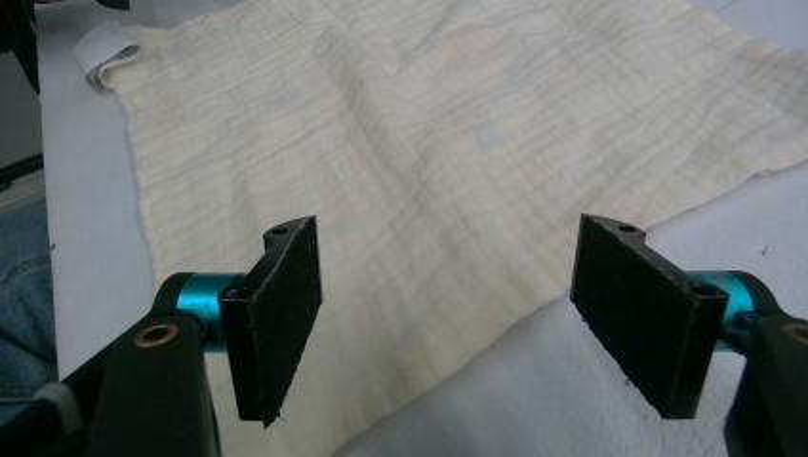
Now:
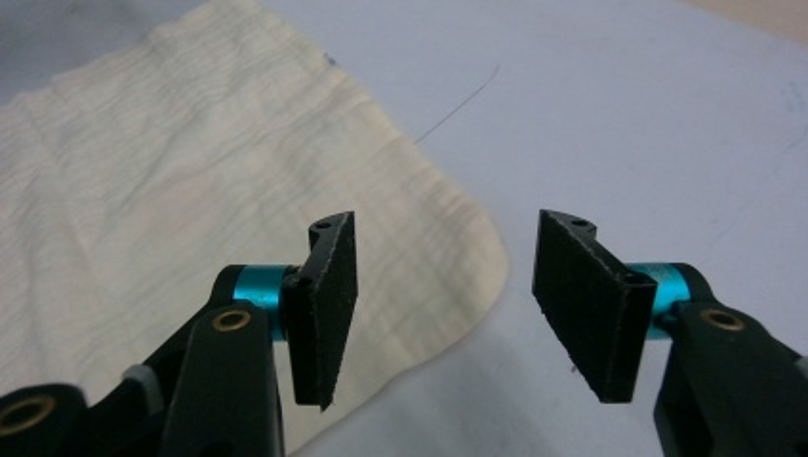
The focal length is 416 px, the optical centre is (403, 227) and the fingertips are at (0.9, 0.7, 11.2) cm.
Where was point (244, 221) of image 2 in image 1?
[549, 60]
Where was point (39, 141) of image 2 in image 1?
[323, 7]
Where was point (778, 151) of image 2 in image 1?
out of view
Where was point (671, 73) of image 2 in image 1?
out of view
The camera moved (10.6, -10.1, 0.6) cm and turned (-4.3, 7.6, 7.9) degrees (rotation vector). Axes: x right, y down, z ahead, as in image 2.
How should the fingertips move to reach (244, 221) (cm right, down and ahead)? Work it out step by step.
Match in image 1: (549, 60)
Lens distortion: small
With the camera's turn undone = (549, 60) rotated by (4.3, -7.6, -7.9) degrees = (467, 14)
Parallax in x = 467 - 244 = 223 px
Pixels from centre = 467 - 403 = 64 px
Depth = (focal length × move right - pixels from centre × move ahead) / parallax = (416 × 10.6 - 64 × 0.6) / 223 = (4409.6 - 38.4) / 223 = 4371.2 / 223 = 19.6 cm
Right of the camera = (x - centre x) × depth / focal length = (244 - 403) × 19.6 / 416 = -7.5 cm
Down from the camera = (y - centre y) × depth / focal length = (221 - 227) × 19.6 / 416 = -0.3 cm
Offset = (right, down, depth) - fingertips = (-7.5, -0.3, 19.6) - (0.9, 0.7, 11.2) = (-8.4, -1.0, 8.4) cm
Would the fingertips close on that exact spot? no
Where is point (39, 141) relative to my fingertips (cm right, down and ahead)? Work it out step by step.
Match in image 1: (323, 7)
Lens distortion: small
With the camera's turn undone = (323, 7) rotated by (4.3, -7.6, -7.9) degrees = (224, -26)
Parallax in x = 224 - 39 = 185 px
Pixels from centre = 224 - 403 = -179 px
Depth = (focal length × move right - pixels from centre × move ahead) / parallax = (416 × 10.6 - (-179) × 0.6) / 185 = (4409.6 - (-107.4)) / 185 = 4517 / 185 = 24.4 cm
Right of the camera ≈ -21.6 cm
Down from the camera ≈ -5.1 cm
Offset = (right, down, depth) - fingertips = (-21.6, -5.1, 24.4) - (0.9, 0.7, 11.2) = (-22.5, -5.8, 13.2) cm
Would the fingertips close on that exact spot? no
